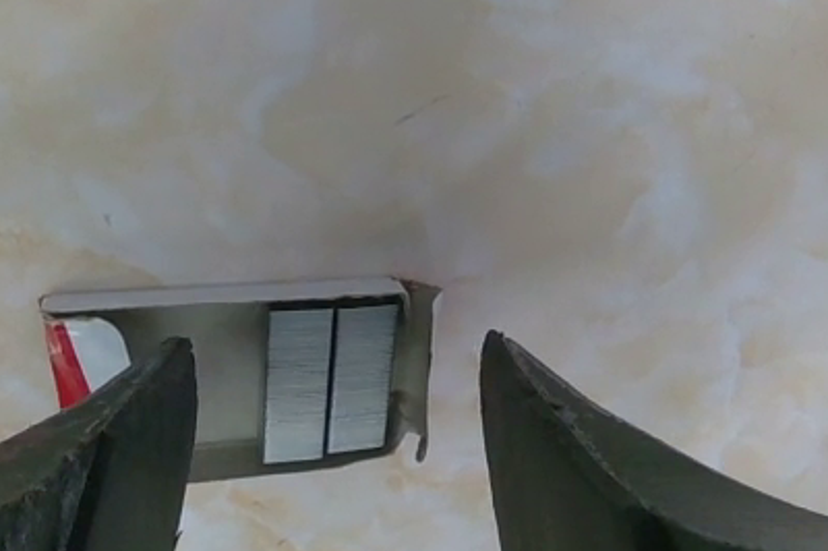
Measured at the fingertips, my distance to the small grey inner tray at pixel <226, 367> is 1 inch.
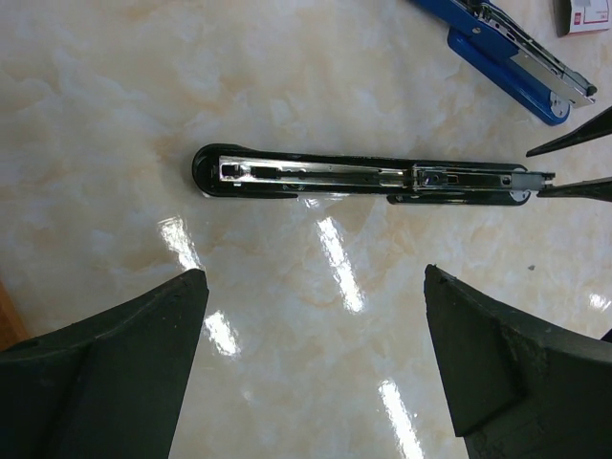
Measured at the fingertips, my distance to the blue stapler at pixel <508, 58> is 11 inches.
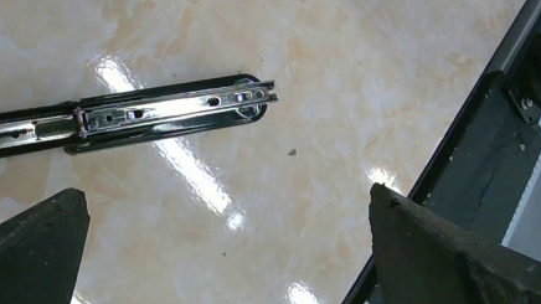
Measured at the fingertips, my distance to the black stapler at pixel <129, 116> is 6 inches.
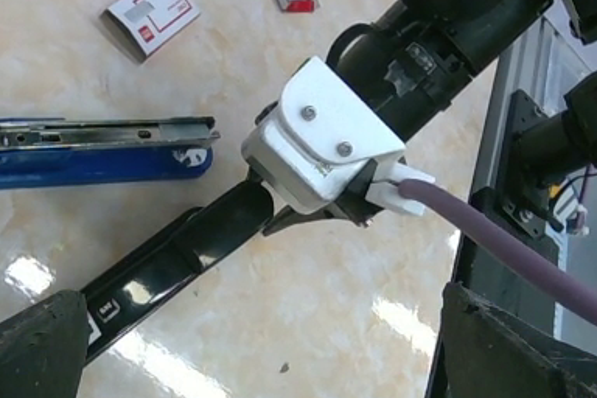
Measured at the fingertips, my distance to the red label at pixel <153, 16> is 12 inches.
